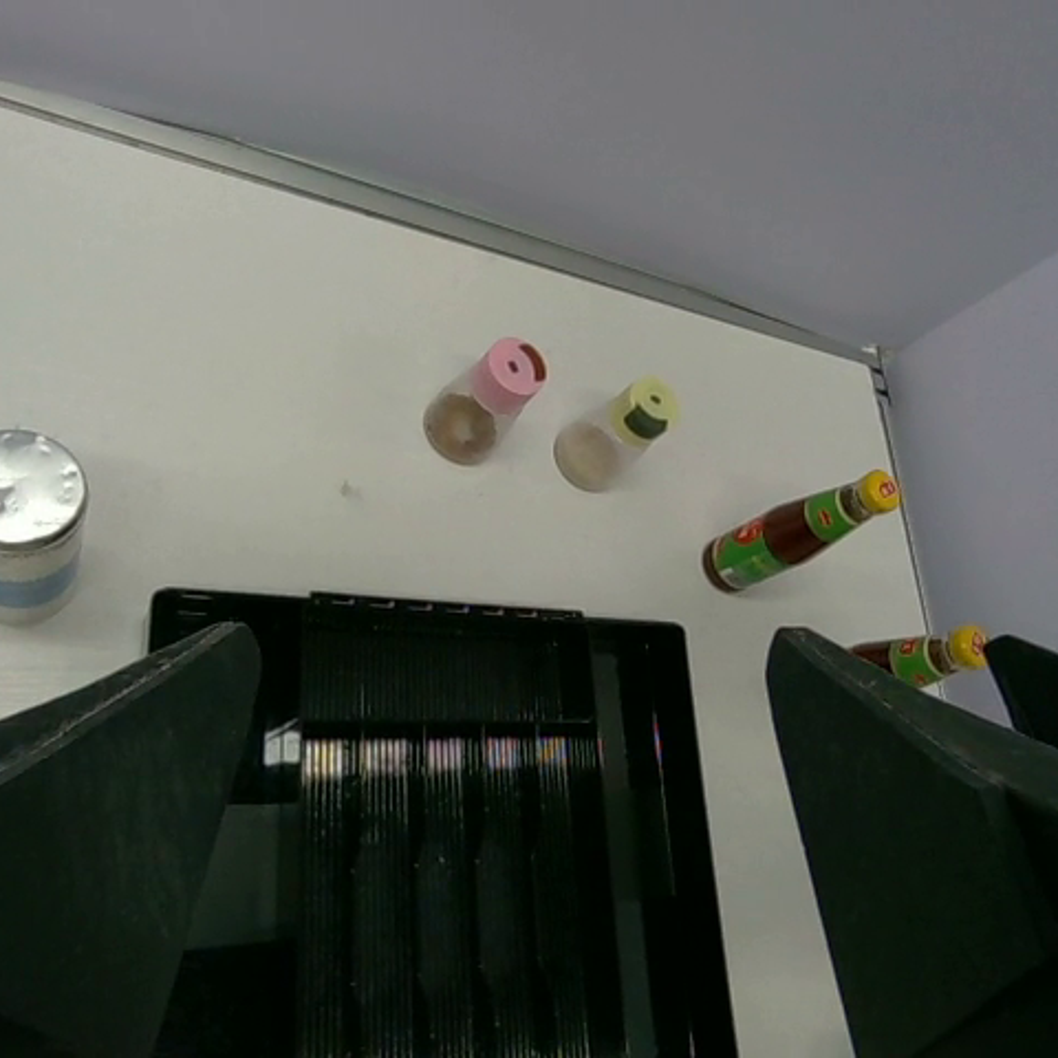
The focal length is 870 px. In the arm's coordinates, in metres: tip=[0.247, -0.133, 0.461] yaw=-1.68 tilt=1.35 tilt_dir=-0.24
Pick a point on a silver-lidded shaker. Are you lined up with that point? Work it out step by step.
Silver-lidded shaker: pixel (16, 486)
Going straight down, the gripper lands at: (165, 844)
Offset right in the image ≈ -0.109 m
Offset up in the image ≈ 0.139 m
Image right, in the arm's axes = (cos(yaw), sin(yaw)) = (cos(-1.68), sin(-1.68)) = (-0.109, -0.994)
Image up, in the arm's axes = (-sin(yaw), cos(yaw)) = (0.994, -0.109)
Move = offset right × image right + offset up × image up = -0.109 × (-0.109, -0.994) + 0.139 × (0.994, -0.109) = (0.150, 0.093) m
New position = tip + move = (0.247, -0.133) + (0.150, 0.093) = (0.397, -0.040) m
Distance to move = √(0.150² + 0.093²) = 0.176 m
Lined up (within 0.02 m)? 0.176 ≥ 0.02, so no
